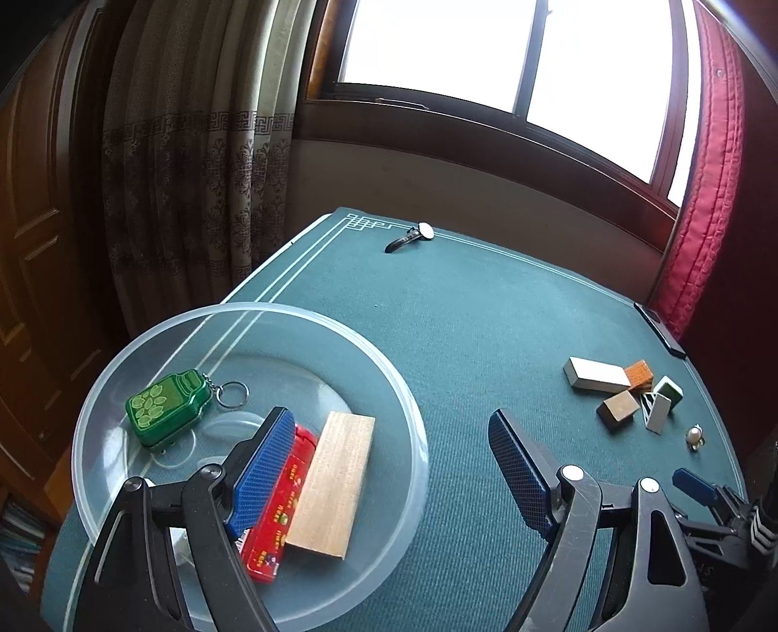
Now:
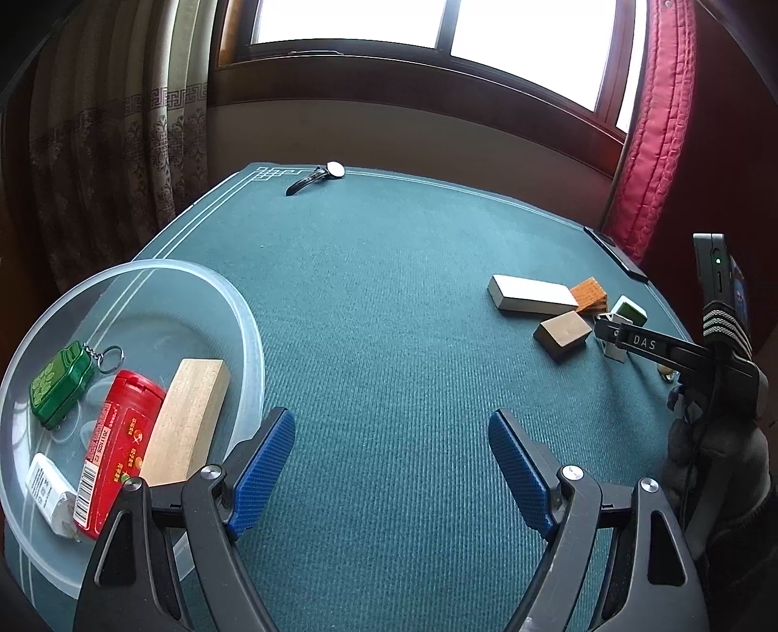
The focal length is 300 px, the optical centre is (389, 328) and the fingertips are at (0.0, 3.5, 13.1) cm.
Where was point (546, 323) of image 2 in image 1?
[607, 401]
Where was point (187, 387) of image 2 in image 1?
[342, 438]
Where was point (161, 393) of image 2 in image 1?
[313, 439]
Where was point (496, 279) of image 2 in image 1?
[572, 361]
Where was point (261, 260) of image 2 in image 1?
[378, 320]
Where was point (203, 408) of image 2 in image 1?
[363, 460]
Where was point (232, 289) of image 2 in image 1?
[373, 348]
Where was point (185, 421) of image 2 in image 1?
[346, 469]
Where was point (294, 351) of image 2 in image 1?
[424, 412]
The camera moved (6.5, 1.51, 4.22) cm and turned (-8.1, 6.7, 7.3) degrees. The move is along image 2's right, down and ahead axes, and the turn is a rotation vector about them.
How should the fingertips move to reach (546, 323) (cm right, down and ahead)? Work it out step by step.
Same point in image 1: (607, 401)
Lens distortion: too large to triangulate
Depth ≈ 21.8 cm
Right of the camera ≈ 12.7 cm
Down from the camera ≈ -0.5 cm
Offset = (right, down, depth) - fingertips = (12.7, -0.5, 21.8) - (0.0, 3.5, 13.1) = (12.7, -4.0, 8.7) cm
Between the fingers? no
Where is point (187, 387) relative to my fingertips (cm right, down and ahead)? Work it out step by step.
Same point in image 1: (342, 438)
Lens distortion: too large to triangulate
Depth ≈ 12.9 cm
Right of the camera ≈ -10.5 cm
Down from the camera ≈ 3.1 cm
Offset = (right, down, depth) - fingertips = (-10.5, 3.1, 12.9) - (0.0, 3.5, 13.1) = (-10.5, -0.4, -0.2) cm
Between the fingers? no
